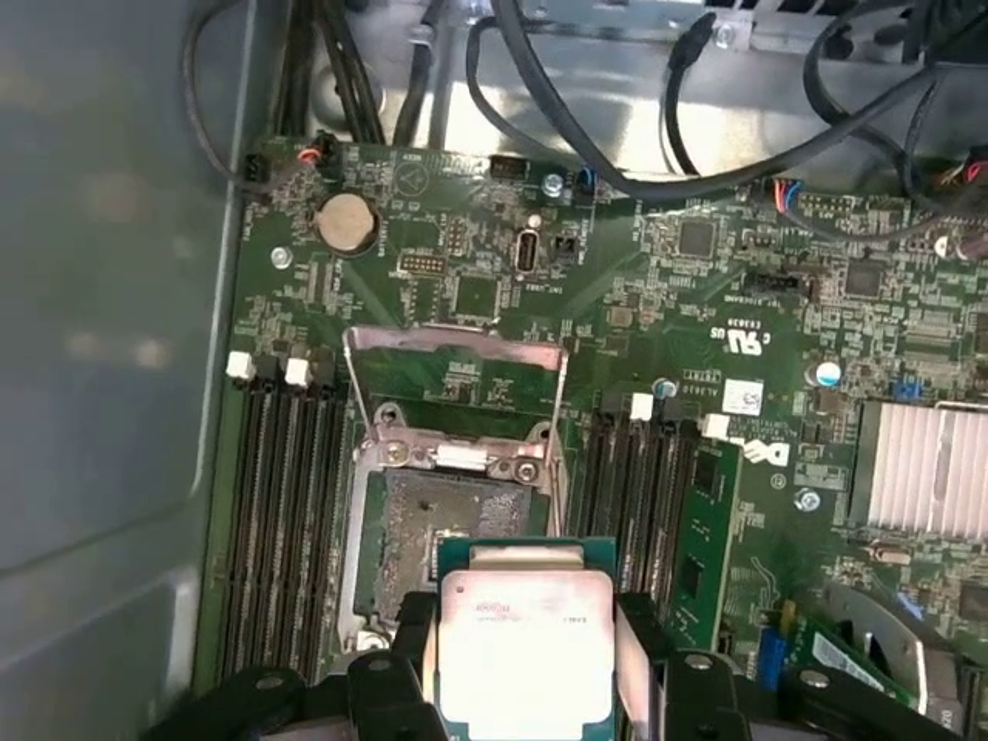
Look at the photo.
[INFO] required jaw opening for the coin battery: 0.022 metres
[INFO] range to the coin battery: 0.215 metres
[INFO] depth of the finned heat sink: 0.201 metres
